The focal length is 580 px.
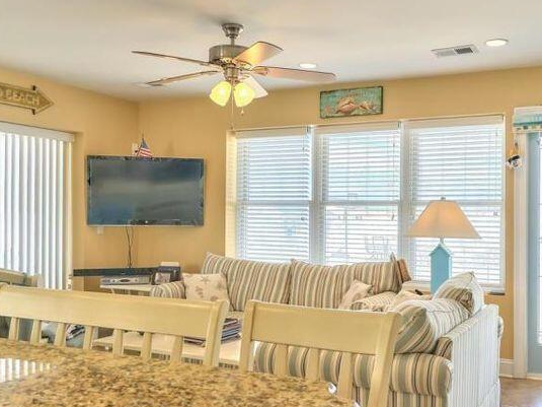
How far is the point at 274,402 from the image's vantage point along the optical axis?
889 millimetres

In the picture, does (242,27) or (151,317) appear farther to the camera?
(242,27)

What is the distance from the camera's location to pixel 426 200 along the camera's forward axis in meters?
4.91

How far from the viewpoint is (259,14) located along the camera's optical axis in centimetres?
345

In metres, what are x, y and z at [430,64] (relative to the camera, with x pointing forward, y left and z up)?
(4.45, -1.25, 1.08)

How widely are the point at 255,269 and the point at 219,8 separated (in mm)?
2259

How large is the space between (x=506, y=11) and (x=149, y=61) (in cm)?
266

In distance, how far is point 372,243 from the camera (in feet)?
17.0

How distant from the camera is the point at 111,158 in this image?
5.67 meters

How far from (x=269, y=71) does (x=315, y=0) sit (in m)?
0.51

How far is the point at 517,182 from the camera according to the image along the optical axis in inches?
175

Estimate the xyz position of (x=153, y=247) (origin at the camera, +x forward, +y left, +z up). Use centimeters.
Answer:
(626, 122, -46)

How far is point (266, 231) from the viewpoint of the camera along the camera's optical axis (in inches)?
225

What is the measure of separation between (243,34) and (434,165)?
2.05m

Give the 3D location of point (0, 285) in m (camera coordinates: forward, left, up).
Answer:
(1.57, 0.69, -0.21)

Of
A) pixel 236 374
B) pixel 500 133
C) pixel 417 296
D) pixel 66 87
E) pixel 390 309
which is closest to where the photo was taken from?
pixel 236 374

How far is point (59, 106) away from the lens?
5474 millimetres

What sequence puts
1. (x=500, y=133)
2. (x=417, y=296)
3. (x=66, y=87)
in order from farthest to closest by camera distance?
(x=66, y=87) > (x=500, y=133) > (x=417, y=296)

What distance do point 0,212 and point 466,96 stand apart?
4008 millimetres

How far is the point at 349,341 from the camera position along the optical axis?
1176 mm

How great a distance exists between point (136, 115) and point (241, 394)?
18.8 ft

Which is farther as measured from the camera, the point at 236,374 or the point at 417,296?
the point at 417,296

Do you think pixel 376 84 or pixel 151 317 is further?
pixel 376 84
